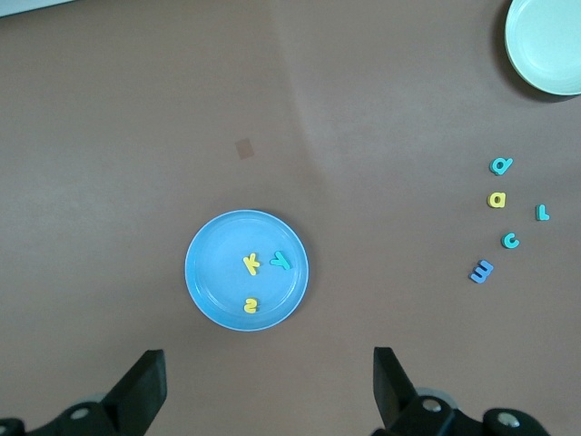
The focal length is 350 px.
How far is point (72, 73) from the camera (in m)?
0.56
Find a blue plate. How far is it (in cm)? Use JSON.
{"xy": [221, 282], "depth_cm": 58.4}
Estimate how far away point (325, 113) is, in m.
0.56
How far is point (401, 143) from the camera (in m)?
0.56
